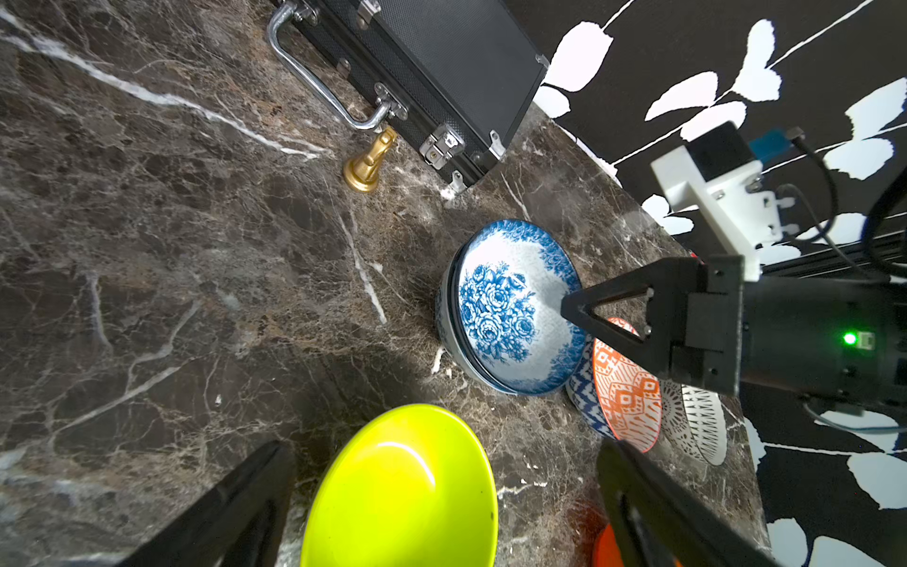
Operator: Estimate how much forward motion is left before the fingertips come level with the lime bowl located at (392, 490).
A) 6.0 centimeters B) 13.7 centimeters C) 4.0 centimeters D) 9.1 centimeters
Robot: A) 6.0 centimeters
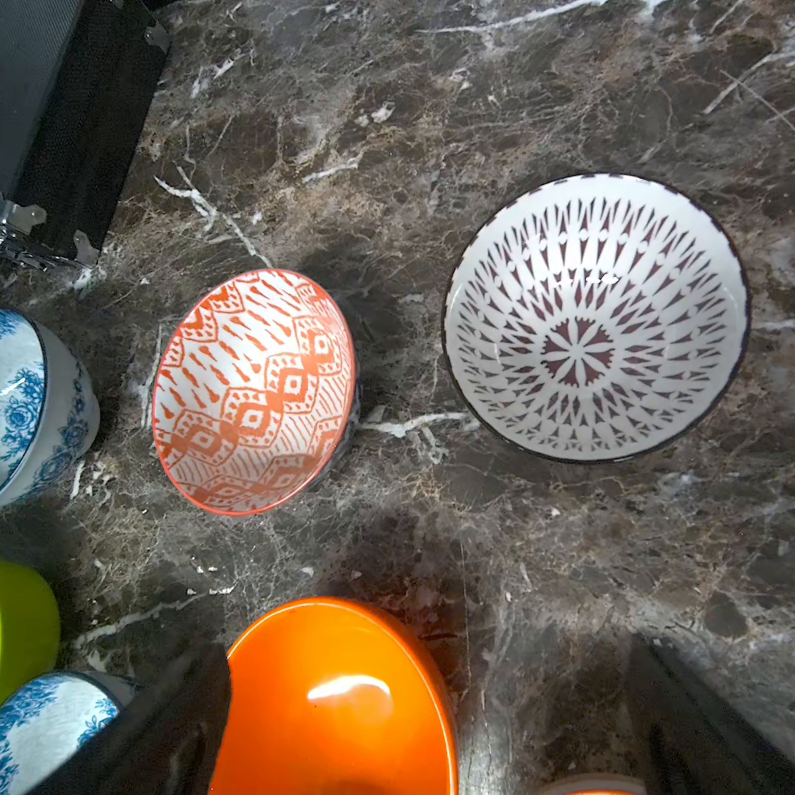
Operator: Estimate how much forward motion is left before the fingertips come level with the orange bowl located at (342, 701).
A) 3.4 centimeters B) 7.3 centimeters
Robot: B) 7.3 centimeters
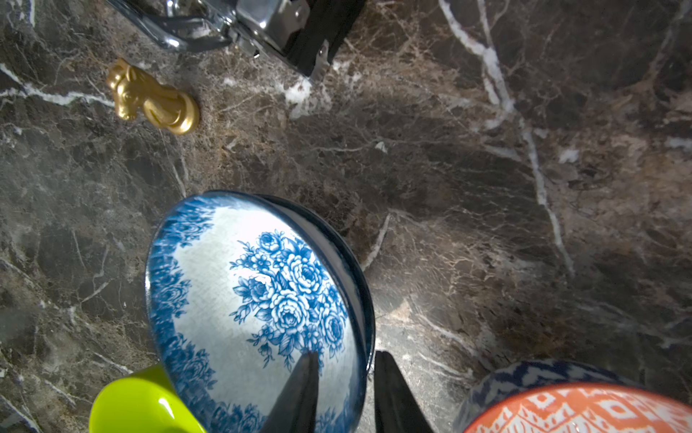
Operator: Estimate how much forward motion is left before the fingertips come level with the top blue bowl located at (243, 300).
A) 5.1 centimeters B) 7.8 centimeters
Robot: A) 5.1 centimeters
